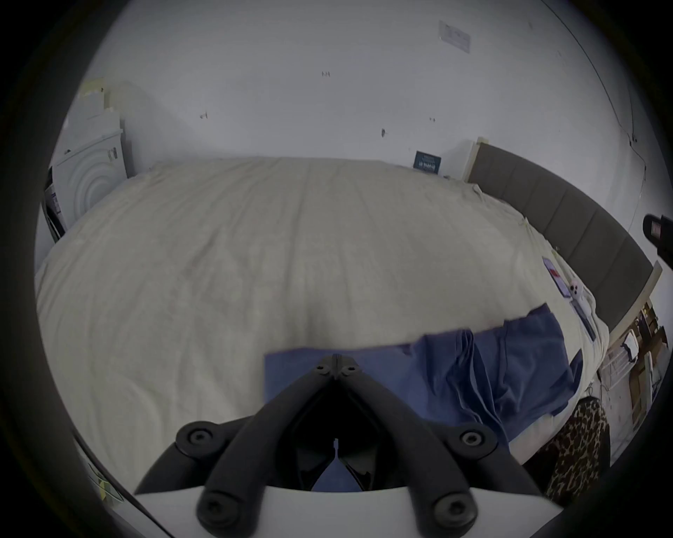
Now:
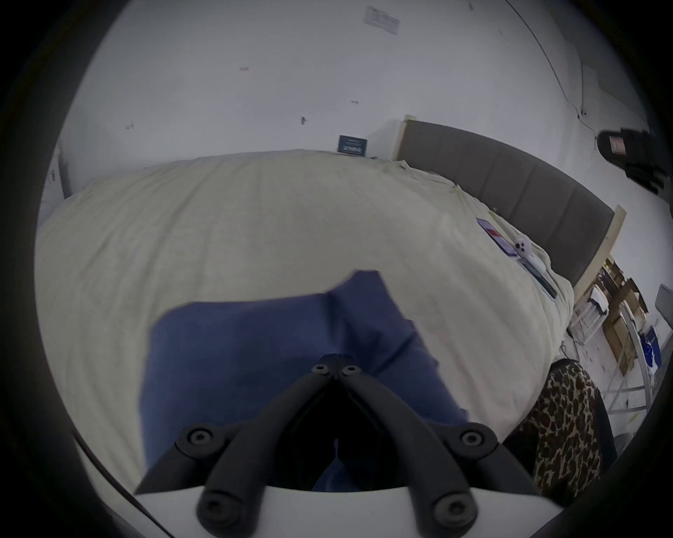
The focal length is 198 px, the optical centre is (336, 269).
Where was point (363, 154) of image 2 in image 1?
[436, 172]
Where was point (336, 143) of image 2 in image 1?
[412, 158]
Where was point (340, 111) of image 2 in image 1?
[418, 128]
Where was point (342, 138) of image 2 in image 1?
[418, 154]
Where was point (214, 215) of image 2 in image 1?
[337, 232]
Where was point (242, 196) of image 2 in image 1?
[354, 214]
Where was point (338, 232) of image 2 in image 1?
[447, 267]
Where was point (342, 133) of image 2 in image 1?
[419, 149]
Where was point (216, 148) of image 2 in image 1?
[296, 149]
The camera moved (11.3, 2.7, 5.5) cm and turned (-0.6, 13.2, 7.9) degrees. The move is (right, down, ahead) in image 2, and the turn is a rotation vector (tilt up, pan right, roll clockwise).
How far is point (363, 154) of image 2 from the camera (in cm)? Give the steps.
Same point in image 1: (436, 172)
Lens distortion: too large to triangulate
Depth ≈ 108.1 cm
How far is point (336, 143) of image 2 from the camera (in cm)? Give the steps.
Same point in image 1: (412, 158)
Lens distortion: too large to triangulate
Depth ≈ 98.2 cm
